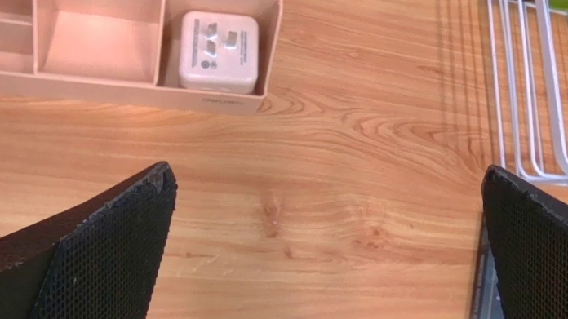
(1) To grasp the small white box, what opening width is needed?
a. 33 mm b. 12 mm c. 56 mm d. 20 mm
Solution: c. 56 mm
